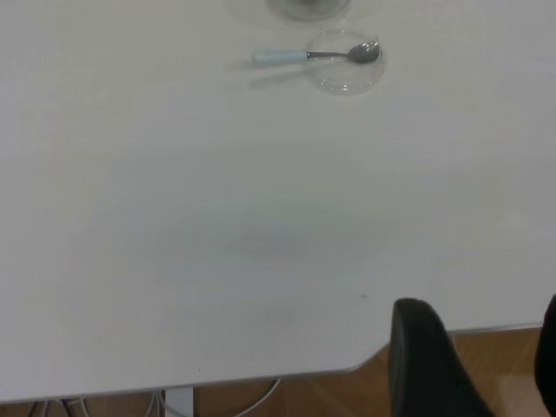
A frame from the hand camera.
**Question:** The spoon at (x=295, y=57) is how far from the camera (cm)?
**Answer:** 58.7

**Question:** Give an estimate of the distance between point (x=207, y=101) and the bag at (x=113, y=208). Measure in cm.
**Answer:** Bag not visible.

